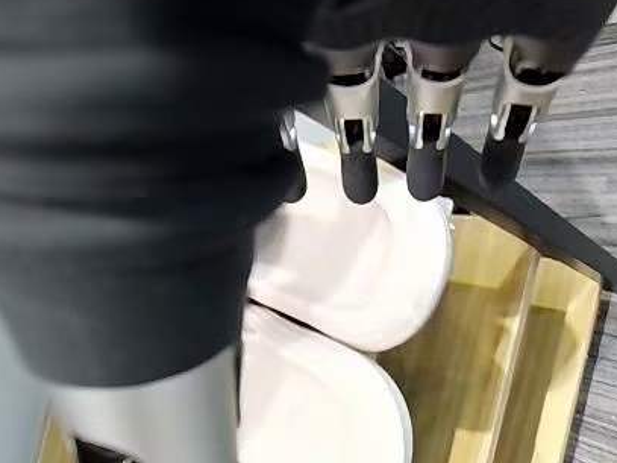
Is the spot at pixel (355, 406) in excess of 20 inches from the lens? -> no
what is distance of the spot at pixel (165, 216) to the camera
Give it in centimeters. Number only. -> 4.6
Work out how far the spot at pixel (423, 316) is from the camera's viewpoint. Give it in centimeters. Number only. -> 22.3
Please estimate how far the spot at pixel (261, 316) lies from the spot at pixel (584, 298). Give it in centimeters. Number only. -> 39.6
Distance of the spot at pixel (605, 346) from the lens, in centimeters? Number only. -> 56.6
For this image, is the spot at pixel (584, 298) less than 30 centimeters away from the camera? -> no
